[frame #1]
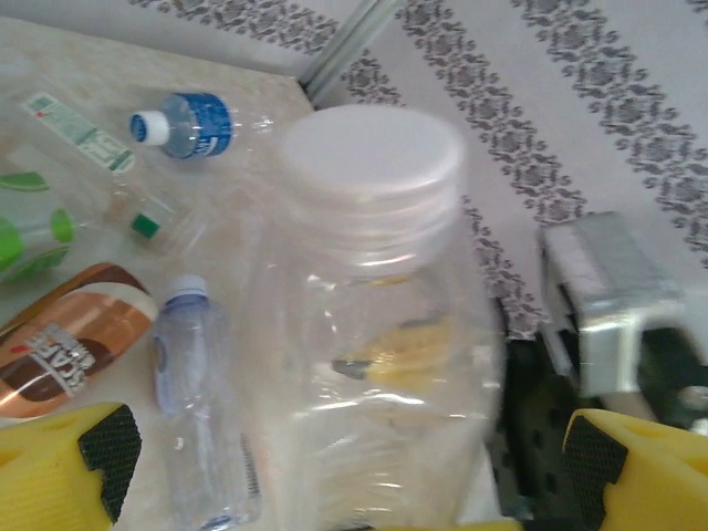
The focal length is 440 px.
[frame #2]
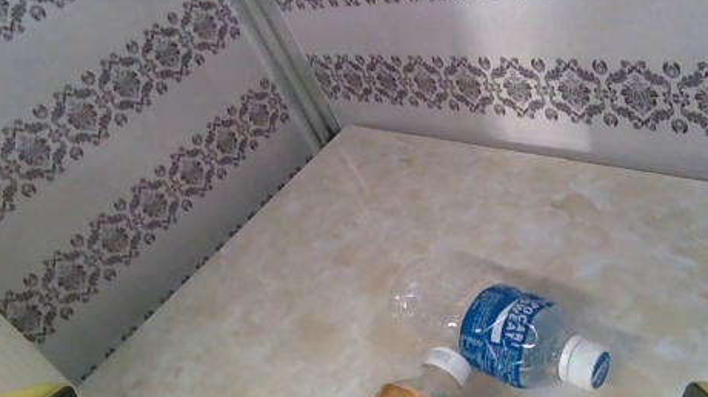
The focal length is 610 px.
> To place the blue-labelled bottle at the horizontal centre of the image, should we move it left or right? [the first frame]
right
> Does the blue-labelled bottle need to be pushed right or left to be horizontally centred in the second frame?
left
